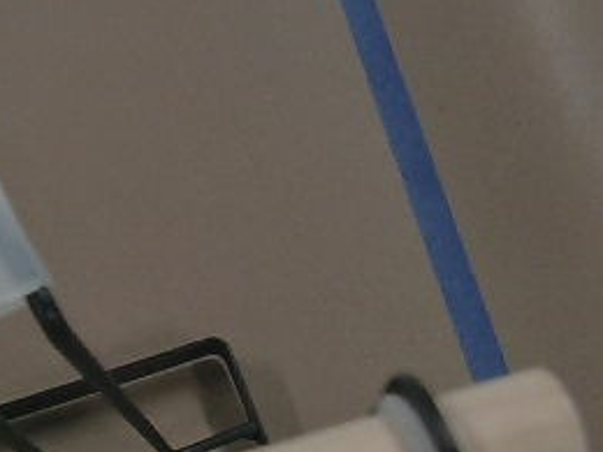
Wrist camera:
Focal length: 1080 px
range the surface at (x=249, y=105) to the surface at (x=413, y=402) (cm):
22.3
range the surface at (x=49, y=216) to the surface at (x=244, y=406) (cm):
8.1
range the surface at (x=536, y=10) to the surface at (x=516, y=423) (cm):
25.5
the surface at (x=249, y=105) distance to camera (cm):
33.1
the surface at (x=516, y=423) observed depth (cm):
11.5
range to the surface at (x=536, y=10) (cm):
35.0
closer one (the surface at (x=413, y=402), the surface at (x=49, y=216)):
surface at (x=413, y=402)
distance camera to the surface at (x=168, y=434) (cm):
29.0
